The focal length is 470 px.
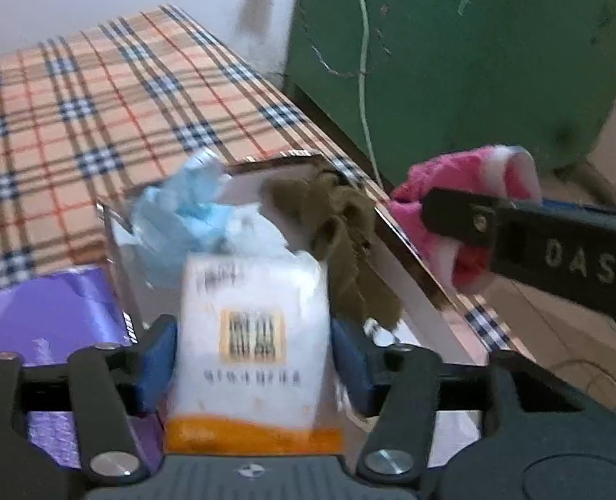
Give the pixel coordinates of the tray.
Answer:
(407,255)

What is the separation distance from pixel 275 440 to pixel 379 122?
0.904 meters

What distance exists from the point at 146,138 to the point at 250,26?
2.712ft

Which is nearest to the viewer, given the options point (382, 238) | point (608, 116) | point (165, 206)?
point (165, 206)

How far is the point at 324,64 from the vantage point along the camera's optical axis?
1038mm

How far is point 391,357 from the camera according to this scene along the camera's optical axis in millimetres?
107

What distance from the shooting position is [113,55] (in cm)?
48.7

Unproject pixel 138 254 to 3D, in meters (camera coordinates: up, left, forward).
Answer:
(-0.004, 0.107, 0.285)

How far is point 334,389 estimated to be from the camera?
129 millimetres

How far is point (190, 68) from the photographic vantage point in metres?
0.484

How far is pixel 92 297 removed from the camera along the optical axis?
19.8 cm

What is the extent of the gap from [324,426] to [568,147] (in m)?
1.270

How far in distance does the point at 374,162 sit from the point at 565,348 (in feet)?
1.928

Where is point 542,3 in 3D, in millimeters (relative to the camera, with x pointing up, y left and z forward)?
(413, -419, 652)

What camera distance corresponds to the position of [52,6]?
763 millimetres

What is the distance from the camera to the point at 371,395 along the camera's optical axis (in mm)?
98

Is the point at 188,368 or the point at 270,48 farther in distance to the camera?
the point at 270,48

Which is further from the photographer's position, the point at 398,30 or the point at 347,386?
the point at 398,30
